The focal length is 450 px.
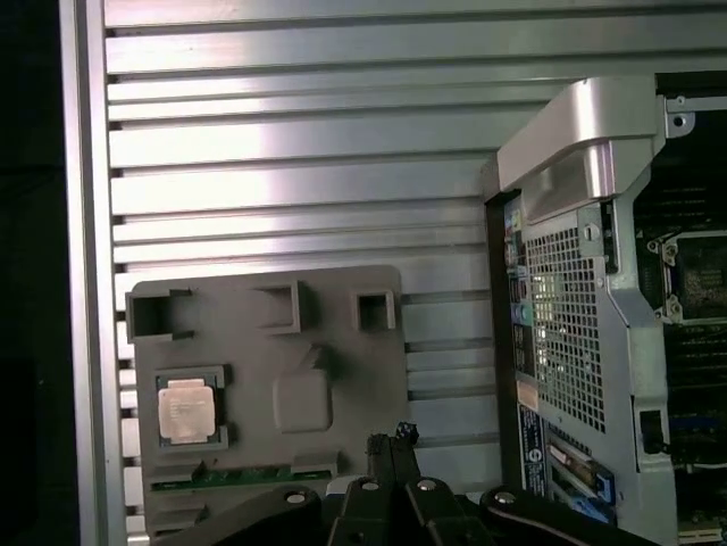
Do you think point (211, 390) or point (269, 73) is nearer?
point (211, 390)

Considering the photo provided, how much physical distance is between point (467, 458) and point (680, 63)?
38.3 centimetres

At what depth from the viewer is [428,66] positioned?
1.248 ft

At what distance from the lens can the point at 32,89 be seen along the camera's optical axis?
1202mm

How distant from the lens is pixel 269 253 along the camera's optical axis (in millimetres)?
375

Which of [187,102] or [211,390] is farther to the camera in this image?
[187,102]

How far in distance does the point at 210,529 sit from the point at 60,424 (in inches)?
54.27

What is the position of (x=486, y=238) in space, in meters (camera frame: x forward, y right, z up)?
(0.362, 0.100, 0.033)

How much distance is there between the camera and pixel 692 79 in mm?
210

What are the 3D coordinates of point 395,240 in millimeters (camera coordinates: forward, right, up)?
(377, 28, 32)

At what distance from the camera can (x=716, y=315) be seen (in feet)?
1.178

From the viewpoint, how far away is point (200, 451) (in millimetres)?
361

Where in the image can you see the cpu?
(187,411)

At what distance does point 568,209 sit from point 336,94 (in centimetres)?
22.0

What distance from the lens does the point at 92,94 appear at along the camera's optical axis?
0.374 meters

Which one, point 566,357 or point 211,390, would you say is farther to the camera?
point 211,390

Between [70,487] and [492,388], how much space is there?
128.5cm

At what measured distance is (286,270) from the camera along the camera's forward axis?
37.5 cm
